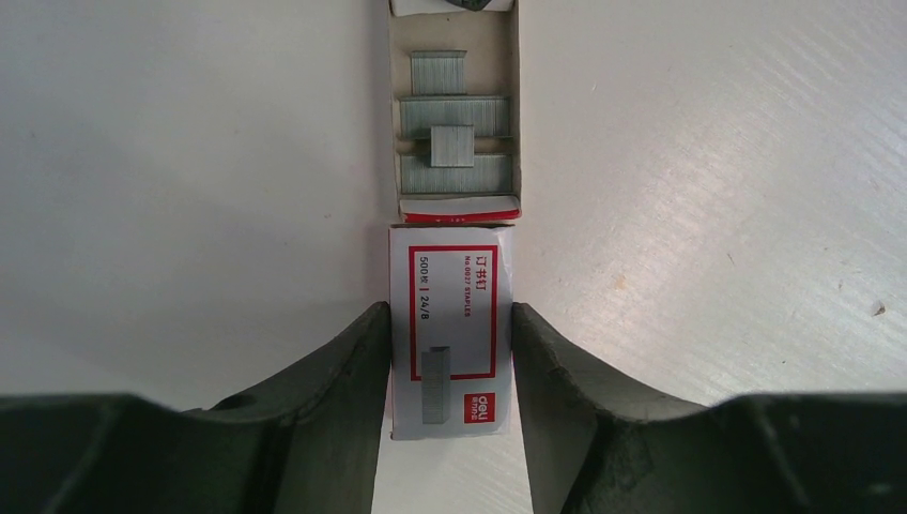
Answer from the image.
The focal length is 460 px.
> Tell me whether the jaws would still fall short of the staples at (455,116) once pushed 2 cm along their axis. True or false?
True.
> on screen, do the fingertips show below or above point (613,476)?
In the camera image, the fingertips are above point (613,476).
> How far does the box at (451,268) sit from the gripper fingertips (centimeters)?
About 2.0 cm straight-line.
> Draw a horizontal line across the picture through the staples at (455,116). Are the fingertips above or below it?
In the picture, the fingertips are below the staples at (455,116).
